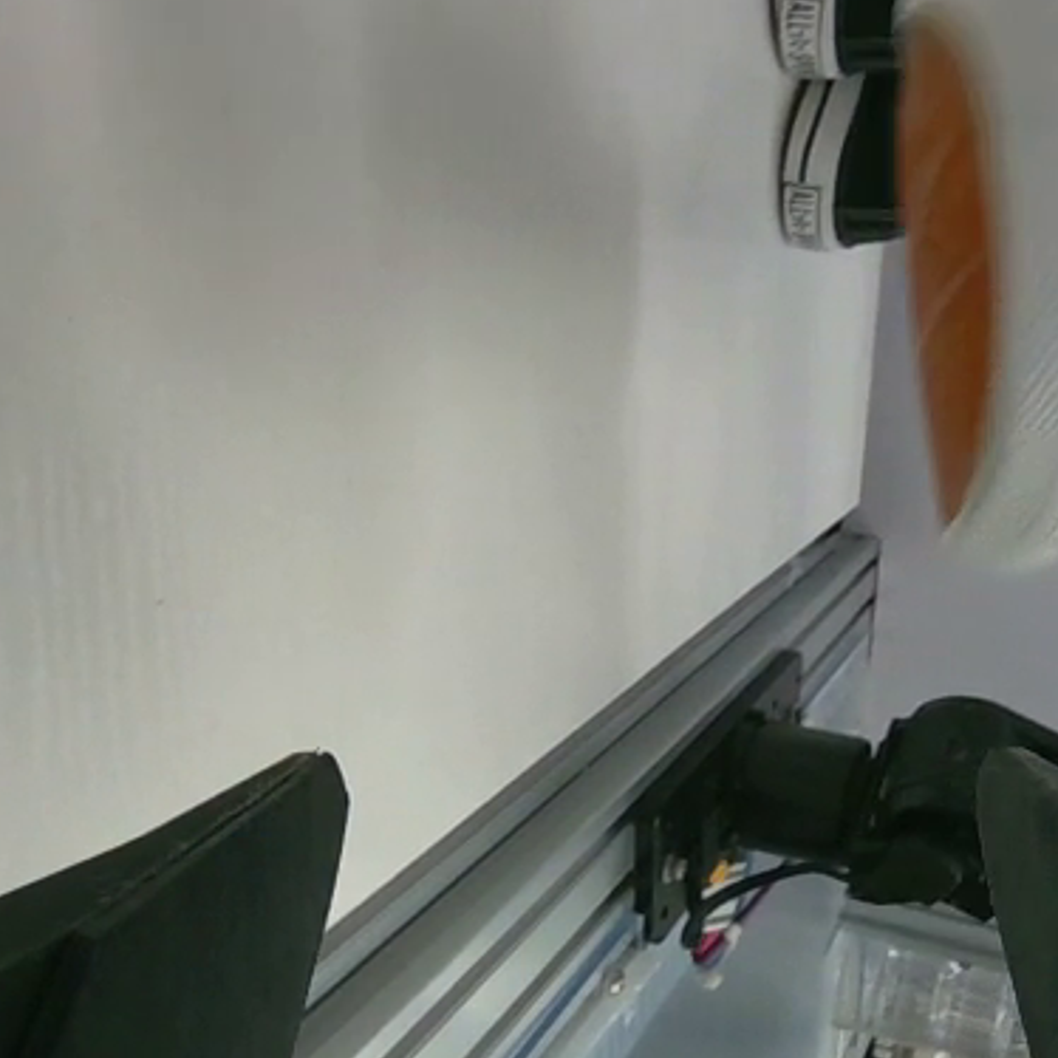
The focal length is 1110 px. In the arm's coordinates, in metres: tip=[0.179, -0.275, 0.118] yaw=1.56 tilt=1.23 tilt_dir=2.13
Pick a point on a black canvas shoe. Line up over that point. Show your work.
Black canvas shoe: pixel (838, 168)
Going straight down, the gripper lands at: (84, 669)
Gap right in the image ≈ 0.366 m
Gap up in the image ≈ 0.099 m
Image right, in the arm's axes = (cos(yaw), sin(yaw)) = (cos(1.56), sin(1.56)) = (0.011, 1.000)
Image up, in the arm's axes = (-sin(yaw), cos(yaw)) = (-1.000, 0.011)
Move = gap right × image right + gap up × image up = 0.366 × (0.011, 1.000) + 0.099 × (-1.000, 0.011) = (-0.095, 0.367) m
Target = tip + move = (0.179, -0.275) + (-0.095, 0.367) = (0.084, 0.092) m
Distance to move = √((-0.095)² + 0.367²) = 0.379 m
Lined up already (within 0.02 m)? 0.379 ≥ 0.02, so no
